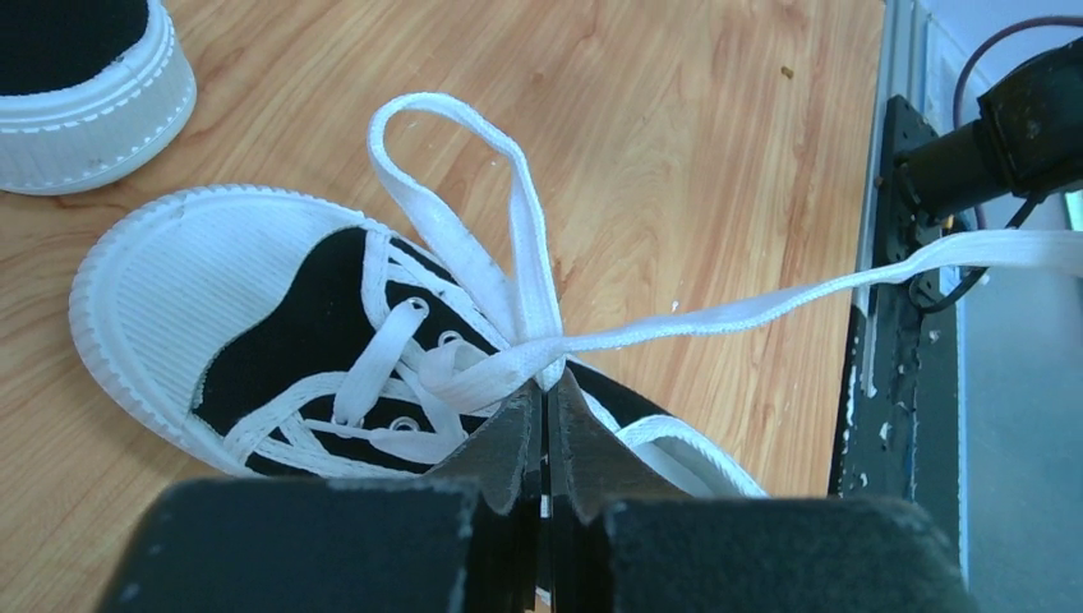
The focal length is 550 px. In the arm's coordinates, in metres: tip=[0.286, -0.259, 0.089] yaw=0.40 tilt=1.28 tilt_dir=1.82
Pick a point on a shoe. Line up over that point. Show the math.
Shoe: at (96, 70)
Spot straight below the gripper: (451, 418)
Error right in the picture ≈ -0.121 m
Error up in the picture ≈ 0.075 m
Picture right, in the arm's axes = (cos(yaw), sin(yaw)) = (cos(0.40), sin(0.40)) = (0.921, 0.389)
Picture up, in the arm's axes = (-sin(yaw), cos(yaw)) = (-0.389, 0.921)
Move = error right * picture right + error up * picture up = -0.121 * (0.921, 0.389) + 0.075 * (-0.389, 0.921) = (-0.141, 0.022) m
New position = tip + move = (0.286, -0.259) + (-0.141, 0.022) = (0.145, -0.237) m
Length of the move = sqrt((-0.141)^2 + 0.022^2) = 0.143 m
Lined up before the move (within 0.02 m)? 0.143 >= 0.02, so no
